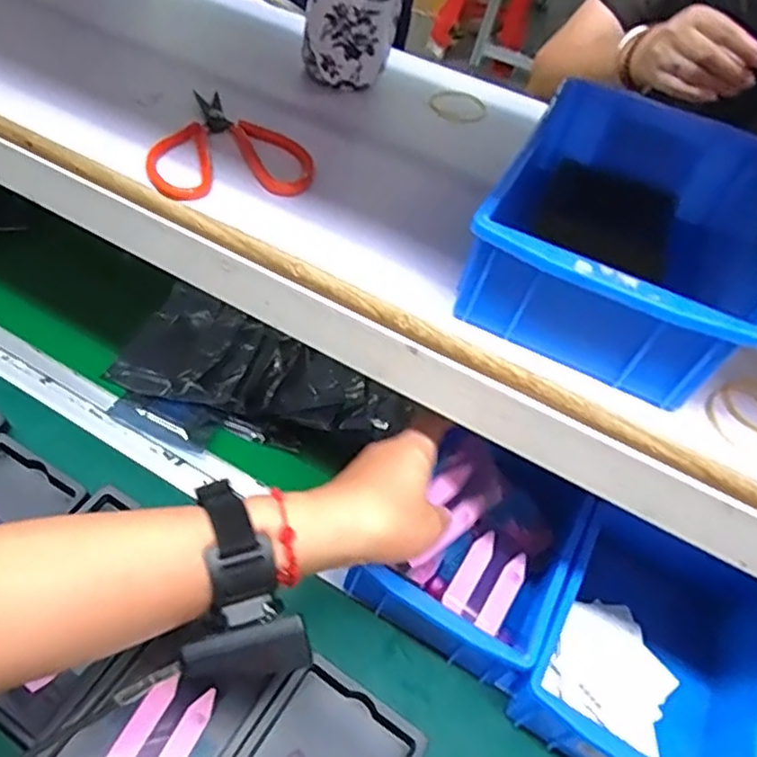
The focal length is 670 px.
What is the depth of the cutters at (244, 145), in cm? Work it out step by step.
Edges: (145, 162), (314, 162)
Actual size ≈ 11.0 cm
Apparent size = 314 − 145 = 169 px
Depth = focal length × actual size / apparent size = 670 × 11.0 / 169 = 43.6 cm
